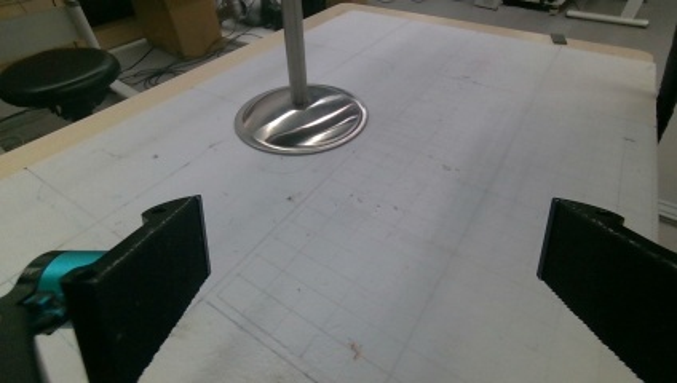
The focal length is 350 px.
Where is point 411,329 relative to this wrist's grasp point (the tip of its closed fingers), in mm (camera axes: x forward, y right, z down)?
(98, 35, 77)

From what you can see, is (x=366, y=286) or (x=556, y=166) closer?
(x=366, y=286)

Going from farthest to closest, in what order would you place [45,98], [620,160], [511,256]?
[45,98] → [620,160] → [511,256]

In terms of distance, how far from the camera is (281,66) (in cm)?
50.1

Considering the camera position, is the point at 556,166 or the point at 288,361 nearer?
the point at 288,361

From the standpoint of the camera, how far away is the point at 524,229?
269 mm

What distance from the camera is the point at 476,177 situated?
313 millimetres

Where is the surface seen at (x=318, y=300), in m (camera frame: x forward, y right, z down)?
(0.228, -0.013, 0.072)

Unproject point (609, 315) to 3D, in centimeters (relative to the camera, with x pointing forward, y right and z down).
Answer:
(6.6, 5.2, 2.4)

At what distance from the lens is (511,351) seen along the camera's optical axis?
0.657 feet

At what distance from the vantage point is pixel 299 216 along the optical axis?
28.3cm

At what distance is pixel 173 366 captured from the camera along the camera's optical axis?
0.651 feet

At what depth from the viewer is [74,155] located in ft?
1.152

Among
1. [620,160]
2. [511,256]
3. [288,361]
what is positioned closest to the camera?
[288,361]

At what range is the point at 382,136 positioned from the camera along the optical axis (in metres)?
0.365

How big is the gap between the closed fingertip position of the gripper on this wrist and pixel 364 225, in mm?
162

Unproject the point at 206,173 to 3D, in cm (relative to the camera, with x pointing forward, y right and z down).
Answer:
(32.7, -12.5, -1.7)

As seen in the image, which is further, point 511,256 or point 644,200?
point 644,200

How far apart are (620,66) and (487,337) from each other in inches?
19.21

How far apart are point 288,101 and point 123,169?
18.3cm

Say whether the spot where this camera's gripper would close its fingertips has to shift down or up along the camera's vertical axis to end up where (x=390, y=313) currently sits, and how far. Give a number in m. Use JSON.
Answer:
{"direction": "down", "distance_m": 0.070}

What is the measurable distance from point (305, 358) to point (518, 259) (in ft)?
0.533

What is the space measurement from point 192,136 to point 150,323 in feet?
1.108

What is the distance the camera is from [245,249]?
0.852 feet

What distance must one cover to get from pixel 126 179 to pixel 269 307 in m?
0.201

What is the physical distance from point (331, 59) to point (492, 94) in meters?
0.231

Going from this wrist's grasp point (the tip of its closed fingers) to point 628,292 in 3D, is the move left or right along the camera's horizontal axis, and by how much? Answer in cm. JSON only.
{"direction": "right", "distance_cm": 4.2}
